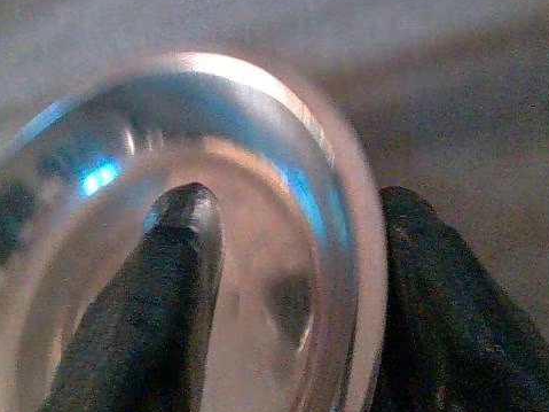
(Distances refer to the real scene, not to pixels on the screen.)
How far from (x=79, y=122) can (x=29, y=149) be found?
0.02 m

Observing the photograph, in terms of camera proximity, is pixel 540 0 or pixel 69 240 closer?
pixel 540 0

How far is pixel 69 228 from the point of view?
0.559ft

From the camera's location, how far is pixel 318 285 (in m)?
0.12

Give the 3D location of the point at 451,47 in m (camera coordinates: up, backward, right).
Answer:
(0.042, -0.122, 0.047)

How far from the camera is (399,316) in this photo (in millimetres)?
75

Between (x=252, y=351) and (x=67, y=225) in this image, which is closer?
(x=252, y=351)

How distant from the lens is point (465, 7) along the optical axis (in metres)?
0.13

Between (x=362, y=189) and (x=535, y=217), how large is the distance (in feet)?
0.11

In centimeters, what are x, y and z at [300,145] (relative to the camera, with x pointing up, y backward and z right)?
(1.6, -12.2, 0.7)

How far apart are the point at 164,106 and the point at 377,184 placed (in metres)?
0.08

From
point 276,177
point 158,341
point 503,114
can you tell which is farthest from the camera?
point 276,177

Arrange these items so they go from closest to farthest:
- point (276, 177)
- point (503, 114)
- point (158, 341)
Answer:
point (158, 341) → point (503, 114) → point (276, 177)

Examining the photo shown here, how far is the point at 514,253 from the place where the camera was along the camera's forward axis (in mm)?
87

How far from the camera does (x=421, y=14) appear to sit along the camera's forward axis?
0.13m

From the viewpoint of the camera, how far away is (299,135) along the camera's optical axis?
0.396 feet

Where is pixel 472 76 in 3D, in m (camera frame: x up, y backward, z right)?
(0.032, -0.116, 0.049)

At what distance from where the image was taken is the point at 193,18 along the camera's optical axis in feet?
0.59

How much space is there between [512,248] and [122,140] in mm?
131

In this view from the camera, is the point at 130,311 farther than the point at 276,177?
No

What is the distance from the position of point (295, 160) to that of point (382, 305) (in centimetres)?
6.2

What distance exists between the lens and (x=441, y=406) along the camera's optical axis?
6.6 centimetres

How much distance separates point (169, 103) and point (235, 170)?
3.2 centimetres
